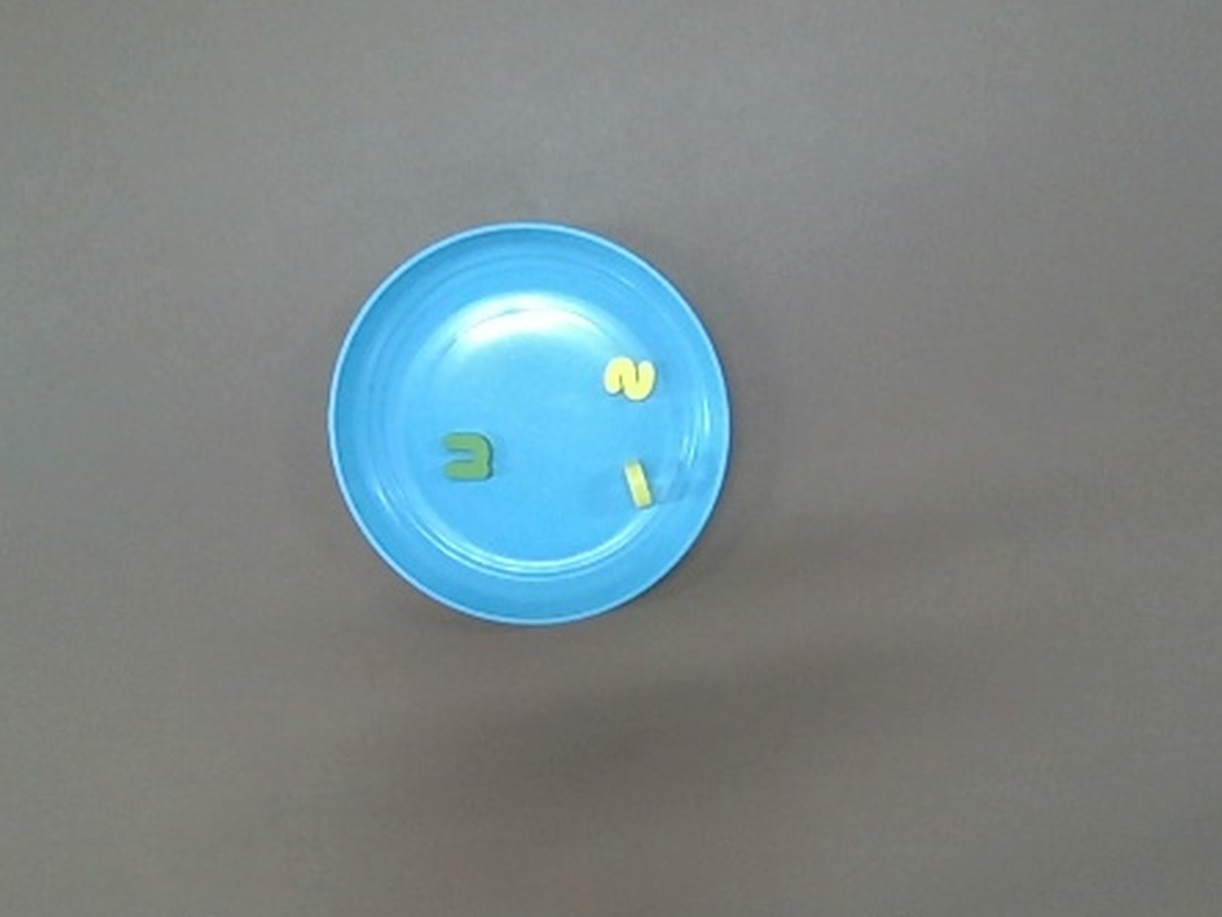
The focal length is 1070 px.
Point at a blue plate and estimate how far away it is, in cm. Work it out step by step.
Location: (518, 340)
Opposite edges: (331, 424), (730, 424)
Size in pixels = 730 − 331 = 399 px
True size ≈ 19.7 cm
Distance from the camera = focal length × true size ÷ size in pixels = 1070 × 19.7 ÷ 399 = 52.8 cm
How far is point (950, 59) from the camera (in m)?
0.51
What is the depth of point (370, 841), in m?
0.59
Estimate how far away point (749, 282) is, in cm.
53.2
